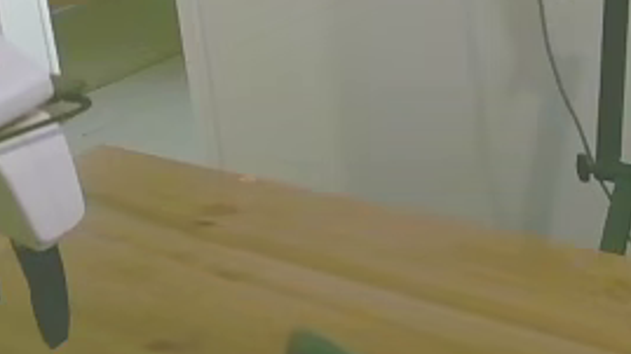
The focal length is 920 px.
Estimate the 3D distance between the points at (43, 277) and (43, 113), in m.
0.121
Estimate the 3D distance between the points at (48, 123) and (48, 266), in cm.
11.1
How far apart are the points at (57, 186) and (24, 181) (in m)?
0.023
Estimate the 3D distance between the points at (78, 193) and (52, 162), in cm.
2.8
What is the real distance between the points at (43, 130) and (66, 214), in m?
0.054
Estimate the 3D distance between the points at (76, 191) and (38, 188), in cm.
2.8
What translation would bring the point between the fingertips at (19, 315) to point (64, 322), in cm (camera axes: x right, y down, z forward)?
3.8, -0.4, -3.1
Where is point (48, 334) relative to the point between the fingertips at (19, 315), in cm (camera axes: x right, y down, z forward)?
2.9, 0.1, -4.1
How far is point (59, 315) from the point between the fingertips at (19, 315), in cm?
5.2
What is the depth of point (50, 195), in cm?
55.7
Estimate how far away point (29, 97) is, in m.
0.553
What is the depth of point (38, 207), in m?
0.551
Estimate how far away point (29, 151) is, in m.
0.549
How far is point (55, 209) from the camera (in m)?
0.559
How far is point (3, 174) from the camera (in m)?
0.544
